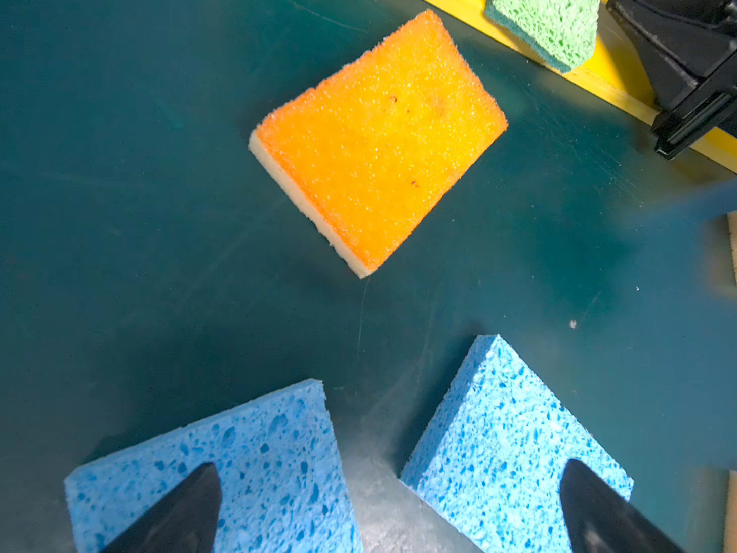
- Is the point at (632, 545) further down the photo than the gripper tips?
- Yes.
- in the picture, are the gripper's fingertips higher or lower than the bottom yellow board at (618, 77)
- Lower.
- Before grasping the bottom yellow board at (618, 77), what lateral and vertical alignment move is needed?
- Right: 17.2 cm, then up: 9.7 cm.
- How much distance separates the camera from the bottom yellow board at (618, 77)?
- 25.0 cm.
